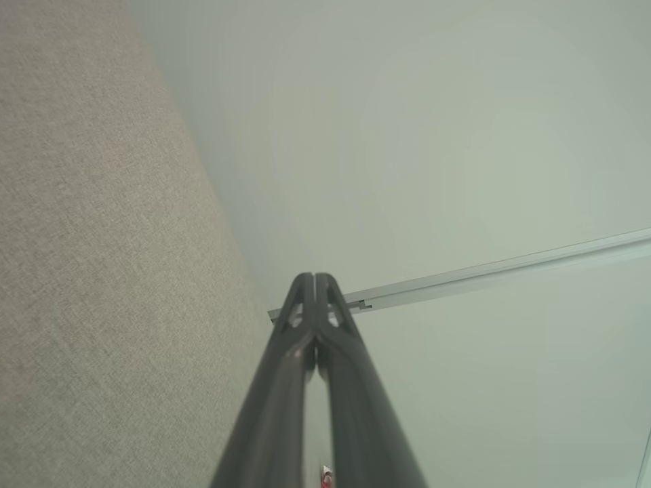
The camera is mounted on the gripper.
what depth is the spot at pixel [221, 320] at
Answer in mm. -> 305 millimeters
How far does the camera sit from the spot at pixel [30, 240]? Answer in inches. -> 6.0 inches
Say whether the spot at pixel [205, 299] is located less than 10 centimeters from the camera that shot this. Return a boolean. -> false
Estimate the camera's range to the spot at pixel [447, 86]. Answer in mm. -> 575 millimeters
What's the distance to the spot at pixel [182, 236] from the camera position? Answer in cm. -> 27.7 centimeters
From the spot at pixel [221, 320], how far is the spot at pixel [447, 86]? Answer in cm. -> 53.3 centimeters
